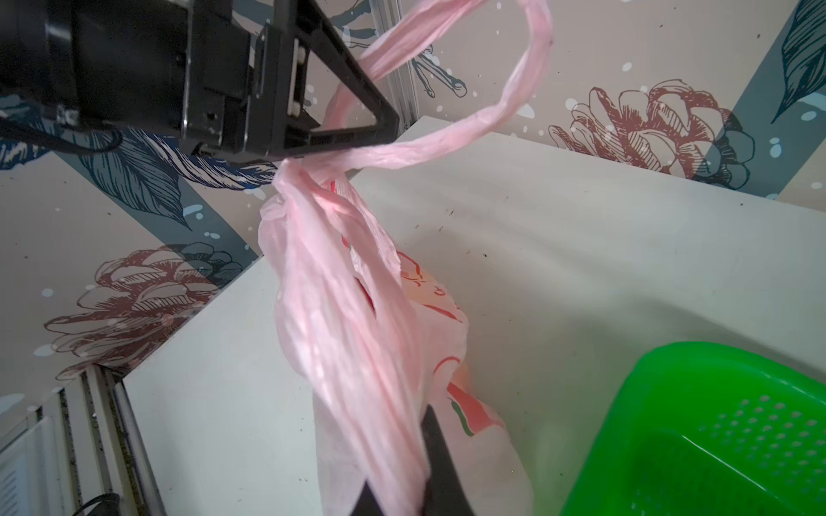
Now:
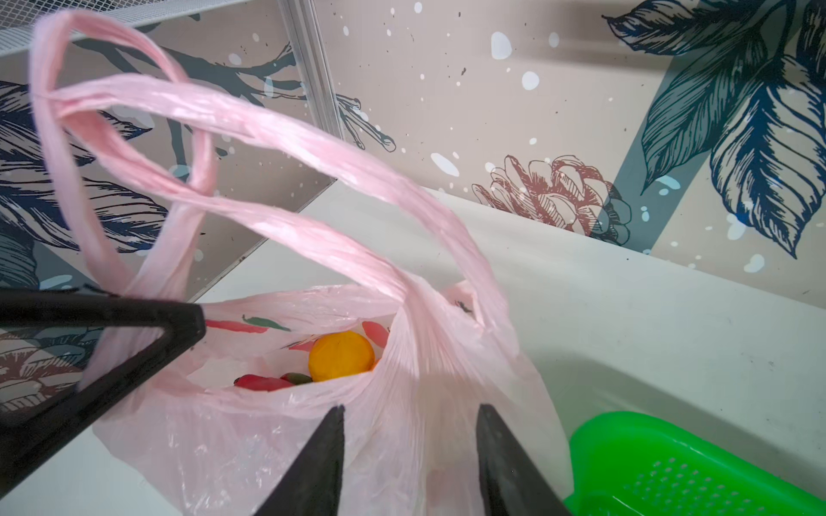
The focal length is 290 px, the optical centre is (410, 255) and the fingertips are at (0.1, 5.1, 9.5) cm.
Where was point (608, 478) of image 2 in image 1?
[678, 416]
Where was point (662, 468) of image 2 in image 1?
[751, 408]
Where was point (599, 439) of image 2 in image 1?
[670, 365]
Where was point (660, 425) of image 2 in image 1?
[752, 360]
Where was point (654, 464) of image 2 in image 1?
[741, 403]
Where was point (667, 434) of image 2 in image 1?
[758, 369]
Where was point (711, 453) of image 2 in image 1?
[818, 393]
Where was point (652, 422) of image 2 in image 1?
[742, 355]
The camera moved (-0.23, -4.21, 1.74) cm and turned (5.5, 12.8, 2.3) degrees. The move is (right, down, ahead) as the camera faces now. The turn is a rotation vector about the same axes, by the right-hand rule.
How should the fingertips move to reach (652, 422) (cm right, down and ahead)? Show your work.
In image 1: (742, 355)
Lens distortion: small, but non-square pixels can throw off triangulation
Estimated depth ≈ 22.3 cm
Right of the camera ≈ 18.7 cm
Down from the camera ≈ 12.1 cm
Offset = (right, down, depth) - fingertips = (18.7, 12.1, 22.3) - (0.1, 5.1, 9.5) = (18.6, 7.0, 12.8) cm
Between the fingers? no
